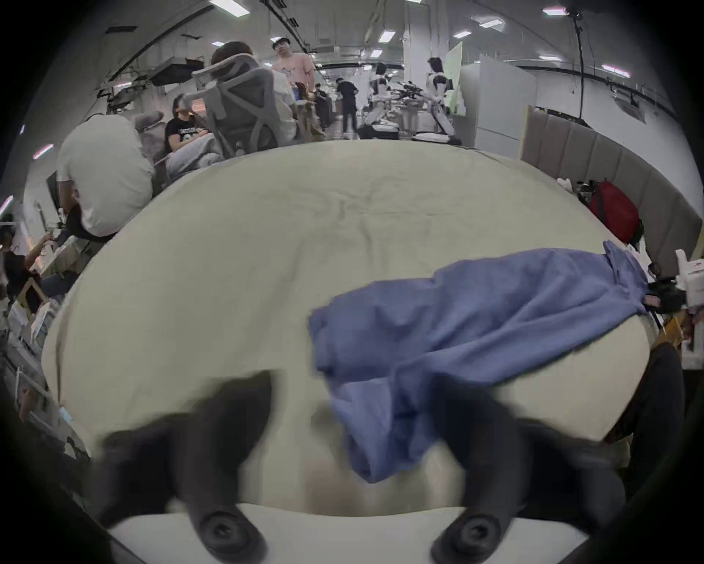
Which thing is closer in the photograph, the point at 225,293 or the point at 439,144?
the point at 225,293

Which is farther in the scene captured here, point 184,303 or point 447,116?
point 447,116

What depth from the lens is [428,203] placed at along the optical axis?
315 mm

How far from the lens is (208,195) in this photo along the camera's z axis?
435 millimetres

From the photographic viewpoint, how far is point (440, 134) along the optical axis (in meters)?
2.331

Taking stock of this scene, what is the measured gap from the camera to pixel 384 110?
9.503 feet

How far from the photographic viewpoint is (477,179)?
1.429ft

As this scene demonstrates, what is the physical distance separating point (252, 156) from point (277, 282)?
0.889 meters

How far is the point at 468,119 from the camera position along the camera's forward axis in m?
2.258

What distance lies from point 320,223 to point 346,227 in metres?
0.038

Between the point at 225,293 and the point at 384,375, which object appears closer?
the point at 384,375

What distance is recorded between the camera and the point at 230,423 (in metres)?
0.063

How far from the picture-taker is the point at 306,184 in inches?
15.54

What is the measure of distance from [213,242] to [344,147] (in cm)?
66.1

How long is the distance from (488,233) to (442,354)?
0.221 meters

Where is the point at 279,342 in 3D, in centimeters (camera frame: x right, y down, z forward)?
(-5.7, 4.7, 15.4)

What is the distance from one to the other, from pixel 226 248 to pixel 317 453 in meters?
0.262

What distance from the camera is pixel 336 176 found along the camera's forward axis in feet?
1.388

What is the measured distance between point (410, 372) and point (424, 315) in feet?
0.150

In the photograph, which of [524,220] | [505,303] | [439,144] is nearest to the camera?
[505,303]

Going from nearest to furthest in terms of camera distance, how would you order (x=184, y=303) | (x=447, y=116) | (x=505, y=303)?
1. (x=505, y=303)
2. (x=184, y=303)
3. (x=447, y=116)

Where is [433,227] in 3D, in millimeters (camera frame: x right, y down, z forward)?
(109, -74, 261)

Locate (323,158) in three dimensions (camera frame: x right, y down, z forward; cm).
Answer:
(-8.8, -38.4, 57.0)
